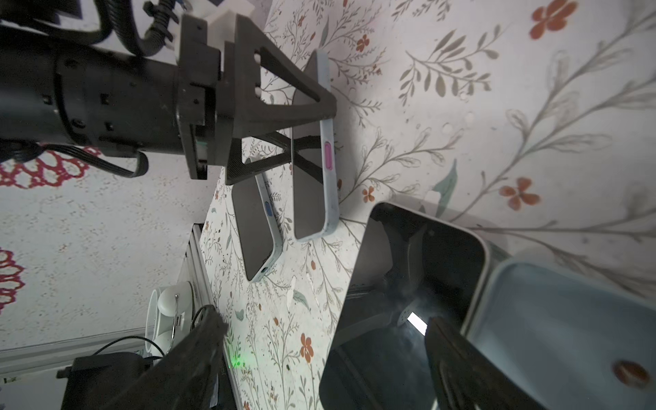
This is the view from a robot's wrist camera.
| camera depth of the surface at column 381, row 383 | 0.135 m. |
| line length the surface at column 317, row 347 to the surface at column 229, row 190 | 0.285 m. |
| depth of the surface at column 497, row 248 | 0.109 m. |
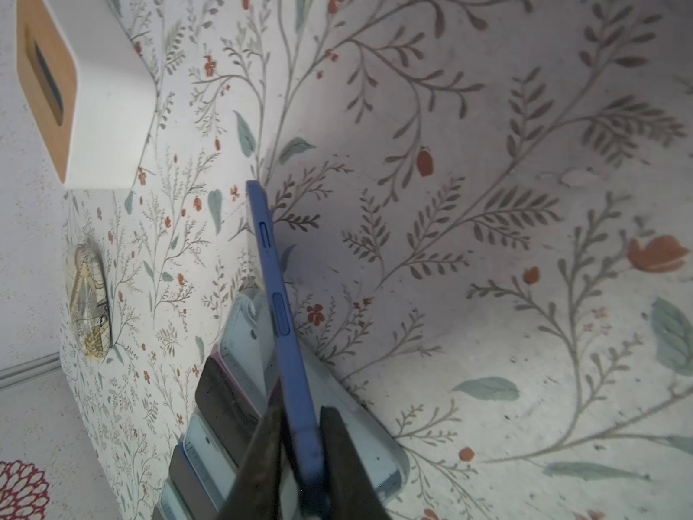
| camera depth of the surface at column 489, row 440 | 0.145 m. |
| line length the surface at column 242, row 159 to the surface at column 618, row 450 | 0.227 m. |
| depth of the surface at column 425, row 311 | 0.150 m. |
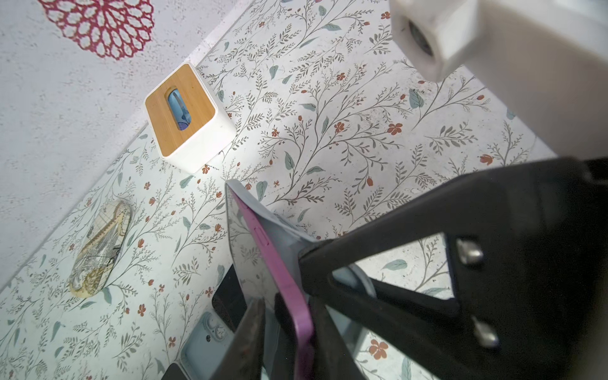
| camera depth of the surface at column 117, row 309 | 0.357 m. |
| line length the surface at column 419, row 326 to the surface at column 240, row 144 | 0.352 m. |
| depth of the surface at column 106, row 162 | 0.515 m. |
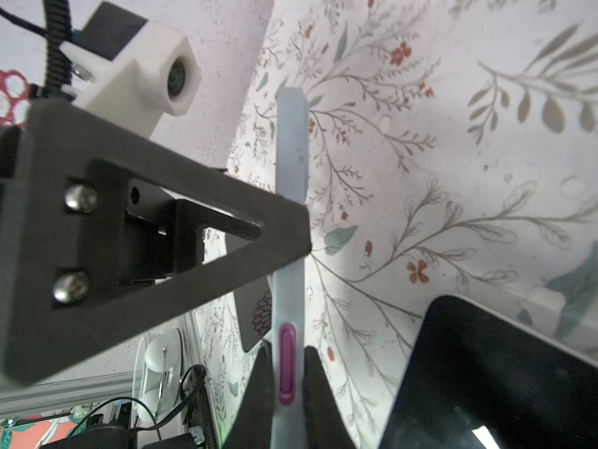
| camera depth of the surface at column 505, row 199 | 0.107 m. |
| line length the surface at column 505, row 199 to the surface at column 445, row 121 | 0.047 m. |
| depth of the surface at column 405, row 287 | 0.134 m. |
